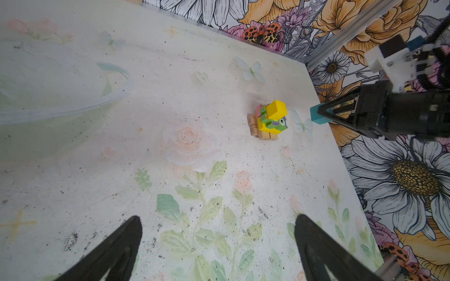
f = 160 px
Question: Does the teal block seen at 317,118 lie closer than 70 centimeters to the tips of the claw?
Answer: Yes.

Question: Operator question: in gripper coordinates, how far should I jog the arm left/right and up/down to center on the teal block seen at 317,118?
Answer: Right by 20.2 centimeters; down by 2.7 centimeters.

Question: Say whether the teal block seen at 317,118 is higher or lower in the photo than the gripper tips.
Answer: Higher.

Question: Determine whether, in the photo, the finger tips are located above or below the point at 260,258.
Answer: Above.

